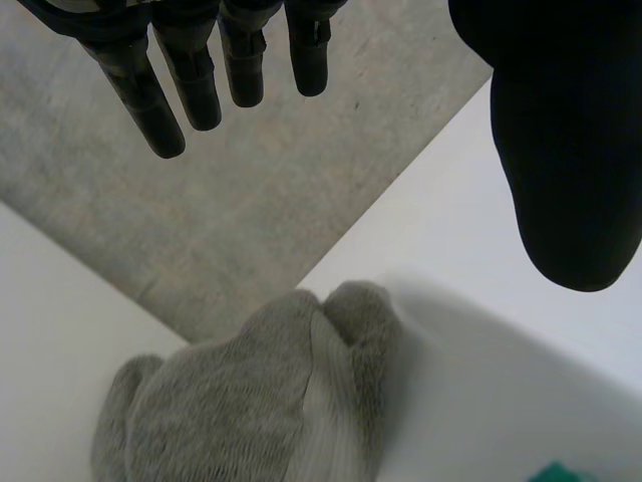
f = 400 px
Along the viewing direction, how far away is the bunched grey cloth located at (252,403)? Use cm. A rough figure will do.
23 centimeters
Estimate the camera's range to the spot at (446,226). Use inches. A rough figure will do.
12 inches
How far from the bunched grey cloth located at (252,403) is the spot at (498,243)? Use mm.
175 millimeters
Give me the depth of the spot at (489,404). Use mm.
164 millimeters
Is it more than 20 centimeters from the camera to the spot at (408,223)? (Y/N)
Y
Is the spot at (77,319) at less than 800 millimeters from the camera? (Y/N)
Y
